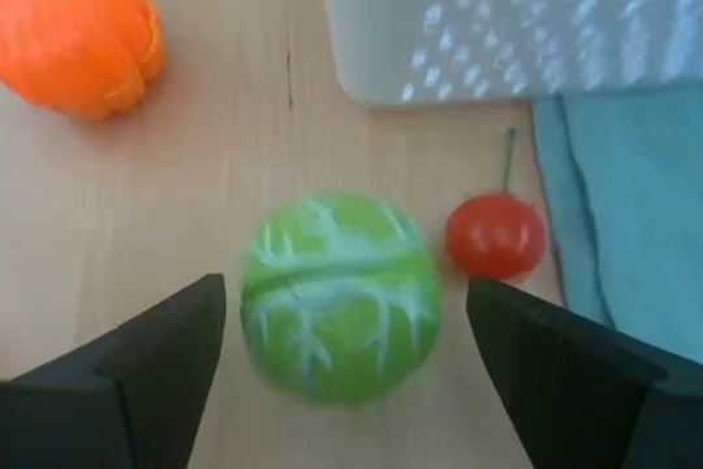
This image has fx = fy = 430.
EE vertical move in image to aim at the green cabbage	Up.
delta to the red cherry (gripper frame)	Right: 0.041 m, up: 0.015 m, forward: 0.009 m.
